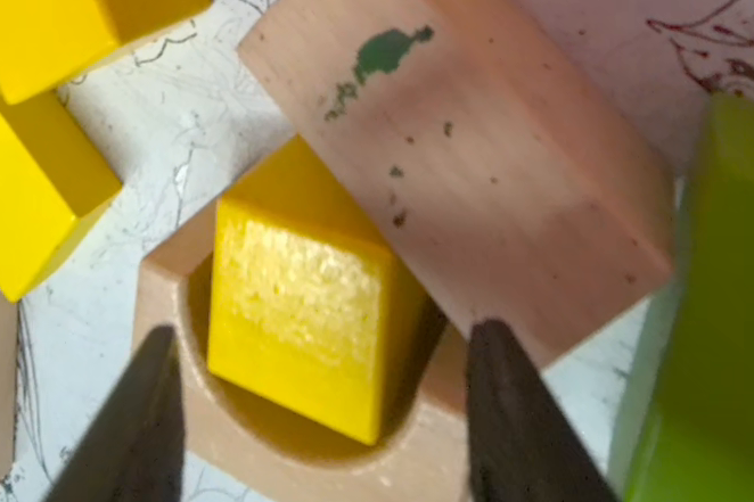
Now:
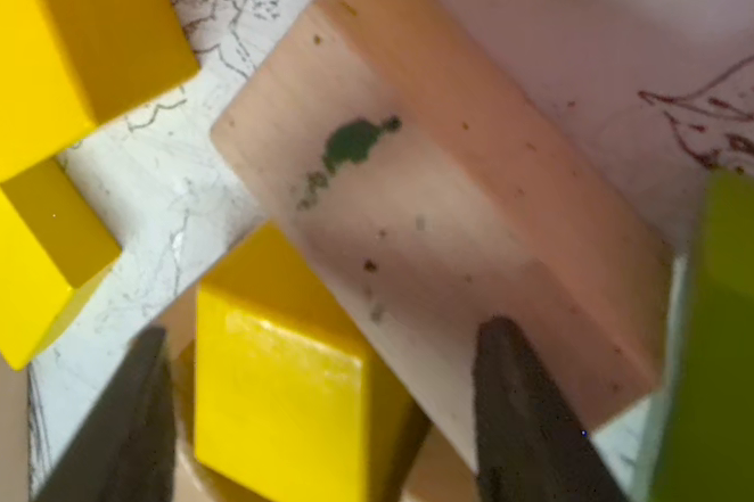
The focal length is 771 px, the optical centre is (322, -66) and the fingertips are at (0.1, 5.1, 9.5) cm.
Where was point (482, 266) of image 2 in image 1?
[507, 168]
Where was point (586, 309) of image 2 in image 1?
[604, 205]
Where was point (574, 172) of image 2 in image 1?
[585, 94]
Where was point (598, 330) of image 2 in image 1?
[615, 224]
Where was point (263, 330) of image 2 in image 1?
[283, 238]
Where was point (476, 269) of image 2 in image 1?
[502, 170]
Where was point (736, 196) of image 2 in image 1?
[737, 115]
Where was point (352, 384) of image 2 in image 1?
[371, 287]
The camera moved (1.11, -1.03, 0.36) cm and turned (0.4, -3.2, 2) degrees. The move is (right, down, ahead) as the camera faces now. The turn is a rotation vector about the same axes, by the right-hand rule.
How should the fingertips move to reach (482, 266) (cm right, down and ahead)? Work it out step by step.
Same point in image 1: (507, 168)
Lens distortion: small
Without the rotation = (507, 168) rotated by (-0.4, 3.2, -2) degrees = (562, 170)
Parallax in y = 170 - 266 = -96 px
Pixels from centre = 170 - (-66) = 236 px
Depth = (focal length * move down - pixels from centre * move ahead) / parallax = (771 * (-1.03) - 236 * 0.36) / (-96) = (-794.13 - 84.96) / (-96) = -879.09 / (-96) = 9.2 cm
Right of the camera: about 1.9 cm
Down from the camera: about 3.7 cm
Offset = (right, down, depth) - fingertips = (1.9, 3.7, 9.2) - (0.1, 5.1, 9.5) = (1.8, -1.4, -0.3) cm
Would closing now pinch that exact spot? maybe
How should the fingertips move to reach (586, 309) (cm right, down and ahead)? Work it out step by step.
Same point in image 1: (604, 205)
Lens distortion: small
Without the rotation = (604, 205) rotated by (-0.4, 3.2, -2) degrees = (664, 206)
Parallax in y = 206 - 309 = -103 px
Pixels from centre = 206 - (-66) = 272 px
Depth = (focal length * move down - pixels from centre * move ahead) / parallax = (771 * (-1.03) - 272 * 0.36) / (-103) = (-794.13 - 97.92) / (-103) = -892.05 / (-103) = 8.7 cm
Right of the camera: about 3.0 cm
Down from the camera: about 3.9 cm
Offset = (right, down, depth) - fingertips = (3.0, 3.9, 8.7) - (0.1, 5.1, 9.5) = (2.9, -1.2, -0.8) cm
Would closing now pinch that exact spot? maybe
